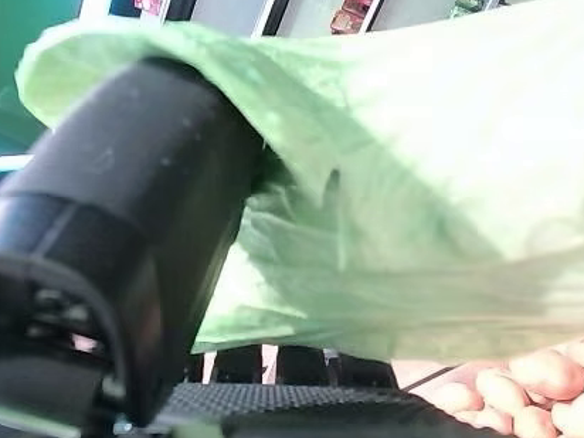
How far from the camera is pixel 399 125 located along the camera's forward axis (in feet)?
0.329

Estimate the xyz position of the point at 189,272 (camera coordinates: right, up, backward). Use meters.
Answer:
(-0.016, -0.008, -0.063)

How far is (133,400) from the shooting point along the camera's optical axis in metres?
0.052

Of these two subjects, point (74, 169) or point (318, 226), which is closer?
point (74, 169)

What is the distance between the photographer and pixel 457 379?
28.78 inches

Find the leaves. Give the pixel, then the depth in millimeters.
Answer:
(481,209), 102 millimeters

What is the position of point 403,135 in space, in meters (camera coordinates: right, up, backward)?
(0.024, 0.018, -0.100)

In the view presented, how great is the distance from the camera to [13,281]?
0.158 feet

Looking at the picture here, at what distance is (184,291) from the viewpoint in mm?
62

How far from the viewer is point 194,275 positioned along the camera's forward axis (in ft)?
0.212

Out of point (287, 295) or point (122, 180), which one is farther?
point (287, 295)

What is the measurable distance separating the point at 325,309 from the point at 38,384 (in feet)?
0.220

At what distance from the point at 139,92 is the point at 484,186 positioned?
77mm

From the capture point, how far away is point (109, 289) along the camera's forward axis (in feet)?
0.161

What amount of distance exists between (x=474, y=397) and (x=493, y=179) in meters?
0.690

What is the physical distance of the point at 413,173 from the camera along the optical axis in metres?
0.099

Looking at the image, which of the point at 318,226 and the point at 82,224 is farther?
the point at 318,226
